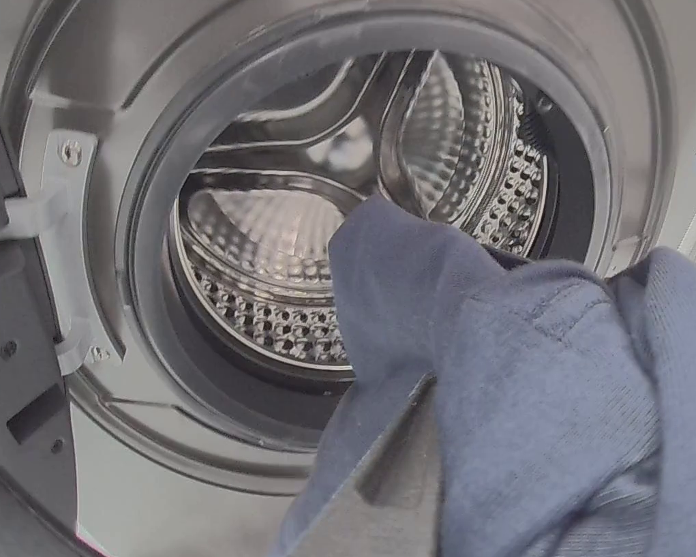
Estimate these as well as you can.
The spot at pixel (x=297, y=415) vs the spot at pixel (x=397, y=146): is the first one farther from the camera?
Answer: No
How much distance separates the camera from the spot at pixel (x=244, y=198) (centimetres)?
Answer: 47.0 centimeters
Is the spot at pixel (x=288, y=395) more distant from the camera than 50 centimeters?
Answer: No
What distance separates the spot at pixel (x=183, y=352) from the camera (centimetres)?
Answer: 21.3 centimeters
